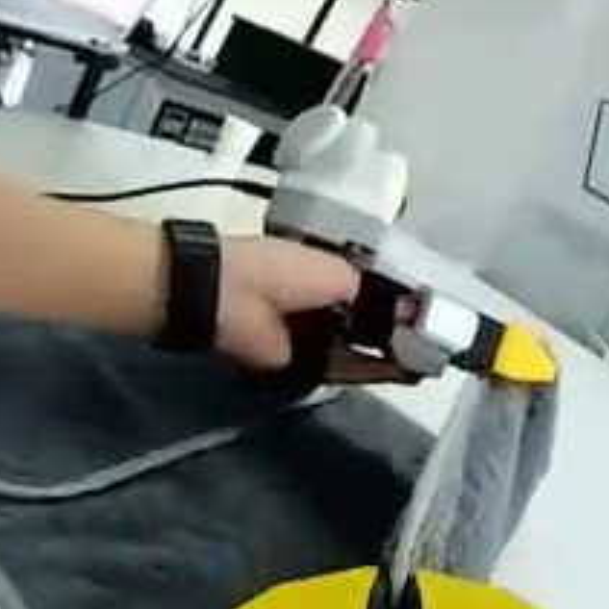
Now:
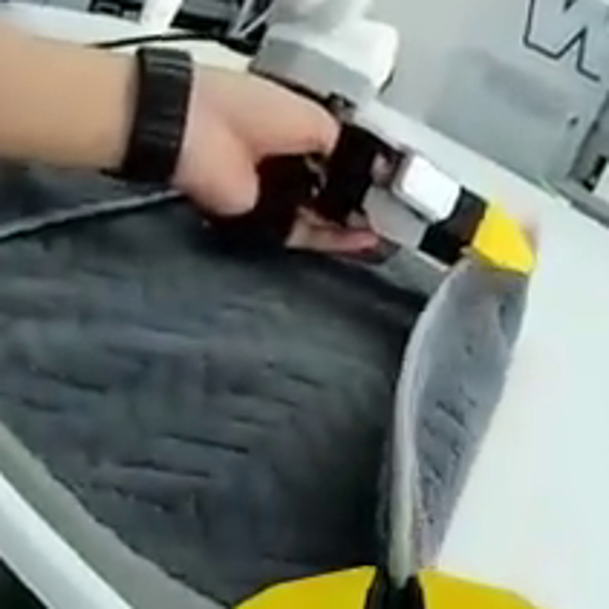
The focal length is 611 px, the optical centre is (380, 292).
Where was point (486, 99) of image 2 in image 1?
[541, 241]
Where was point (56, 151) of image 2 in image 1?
moved
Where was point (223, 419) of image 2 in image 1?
out of view
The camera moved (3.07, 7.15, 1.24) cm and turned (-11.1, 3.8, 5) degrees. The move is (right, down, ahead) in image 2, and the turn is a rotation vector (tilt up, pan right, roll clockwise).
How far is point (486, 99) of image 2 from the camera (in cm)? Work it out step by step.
In image 1: (541, 241)
Lens distortion: too large to triangulate
Depth ≈ 282.9 cm
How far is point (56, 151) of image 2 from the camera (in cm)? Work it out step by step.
In image 1: it moved, so can't triangulate
Depth ≈ 22.2 cm
